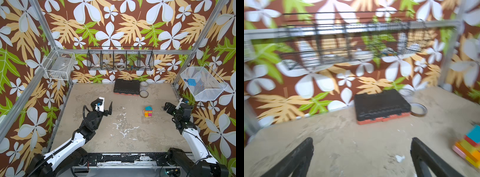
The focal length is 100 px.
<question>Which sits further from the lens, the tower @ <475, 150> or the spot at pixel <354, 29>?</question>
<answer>the spot at pixel <354, 29></answer>
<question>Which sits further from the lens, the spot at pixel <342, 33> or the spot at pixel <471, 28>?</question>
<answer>the spot at pixel <471, 28></answer>
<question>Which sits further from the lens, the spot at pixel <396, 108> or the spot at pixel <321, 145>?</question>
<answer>the spot at pixel <396, 108></answer>
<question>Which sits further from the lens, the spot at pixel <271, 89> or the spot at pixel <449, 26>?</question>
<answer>the spot at pixel <449, 26></answer>
